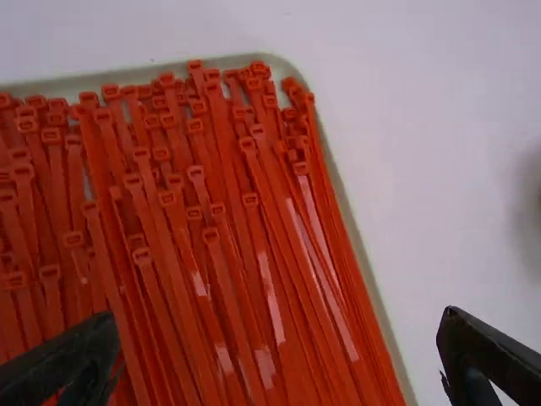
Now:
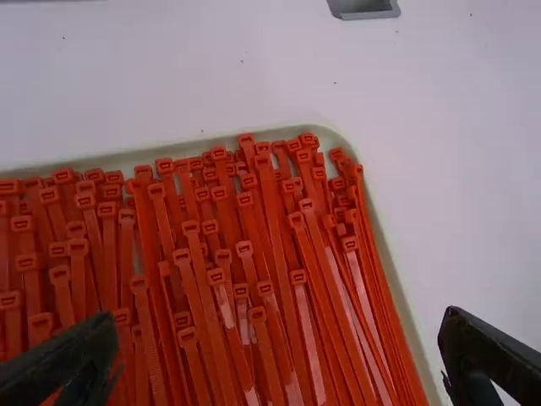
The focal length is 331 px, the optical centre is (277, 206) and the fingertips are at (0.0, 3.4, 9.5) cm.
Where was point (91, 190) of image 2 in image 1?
[33, 116]
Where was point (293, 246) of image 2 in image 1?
[245, 170]
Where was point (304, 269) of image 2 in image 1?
[256, 193]
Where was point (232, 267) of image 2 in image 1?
[184, 191]
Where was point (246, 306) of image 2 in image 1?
[200, 228]
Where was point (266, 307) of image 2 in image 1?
[219, 227]
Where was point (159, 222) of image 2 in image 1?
[107, 148]
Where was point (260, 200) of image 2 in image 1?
[211, 126]
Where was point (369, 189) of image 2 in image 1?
[320, 117]
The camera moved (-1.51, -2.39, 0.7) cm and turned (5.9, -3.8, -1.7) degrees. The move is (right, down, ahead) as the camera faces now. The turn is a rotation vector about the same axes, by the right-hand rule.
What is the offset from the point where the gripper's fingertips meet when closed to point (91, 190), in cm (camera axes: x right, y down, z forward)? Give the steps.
Match in image 1: (33, 116)
Lens distortion: small
With the camera's turn undone = (33, 116) rotated by (-5.9, 3.8, 1.7) degrees = (72, 148)
Disparity in y = 148 - 190 = -42 px
Pixels from centre = 148 - 206 = -58 px
Depth = (focal length * move down - pixels from centre * move ahead) / disparity = (331 * (-2.39) - (-58) * 0.7) / (-42) = (-791.09 - (-40.6)) / (-42) = -750.49 / (-42) = 17.9 cm
Right of the camera ~ -10.2 cm
Down from the camera ~ -0.8 cm
From the fingertips = (right, down, depth) - fingertips = (-10.2, -0.8, 17.9) - (0.0, 3.4, 9.5) = (-10.2, -4.2, 8.4) cm
Between the fingers? no
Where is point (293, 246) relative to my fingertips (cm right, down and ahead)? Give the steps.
Match in image 1: (245, 170)
Lens distortion: small
With the camera's turn undone = (245, 170) rotated by (-5.9, 3.8, 1.7) degrees = (268, 204)
Disparity in y = 204 - 246 = -42 px
Pixels from centre = 204 - 206 = -2 px
Depth = (focal length * move down - pixels from centre * move ahead) / disparity = (331 * (-2.39) - (-2) * 0.7) / (-42) = (-791.09 - (-1.4)) / (-42) = -789.69 / (-42) = 18.8 cm
Right of the camera = (x - centre x) * depth / focal length = (293 - 277) * 18.8 / 331 = 0.9 cm
Down from the camera = (y - centre y) * depth / focal length = (246 - 206) * 18.8 / 331 = 2.3 cm
From the fingertips = (right, down, depth) - fingertips = (0.9, 2.3, 18.8) - (0.0, 3.4, 9.5) = (0.9, -1.1, 9.3) cm
Between the fingers? no
